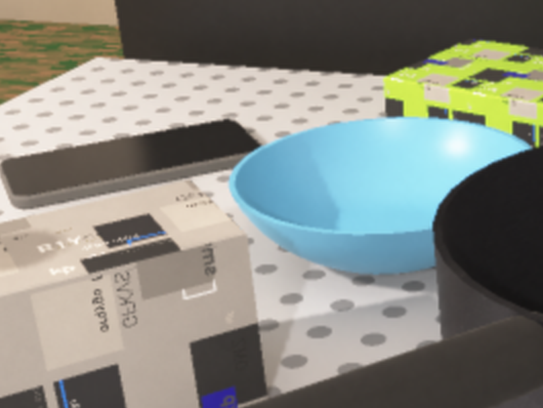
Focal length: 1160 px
> Give the depth of the box at (72, 333) relative to the camera.
It's roughly 42.9 cm from the lens.
> Less than 200 cm from the camera: is that where the phone at (123, 162) is? Yes or no?
Yes
> Please compare pixel (294, 333) and pixel (515, 296) and say which is nearer to the camera.
It looks like pixel (515, 296) is nearer.
> how far apart the box at (72, 333) and pixel (210, 134)
Around 33.4 cm, point to point.
> Is pixel (431, 195) or pixel (52, 306) the nearer one?
Closer: pixel (52, 306)
> Distance, the phone at (123, 162) to the bowl at (363, 187)?
15.7 cm or so.
> What's the range from the camera to the bowl at (363, 187)?
63.7 cm.
> How far is pixel (500, 197) from me, looking through this camera?
It's about 43.0 cm away.
